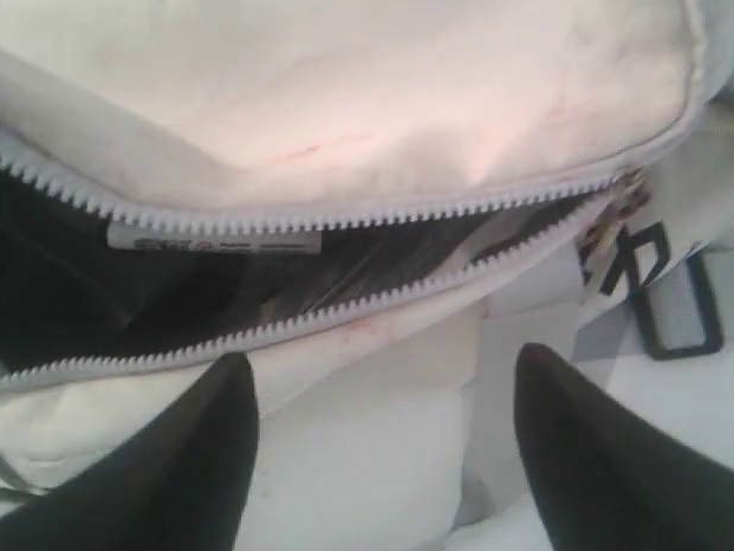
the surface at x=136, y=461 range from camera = 0.081 metres
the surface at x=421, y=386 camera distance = 0.288 metres
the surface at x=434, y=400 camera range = 0.286 metres
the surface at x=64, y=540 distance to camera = 0.063 metres
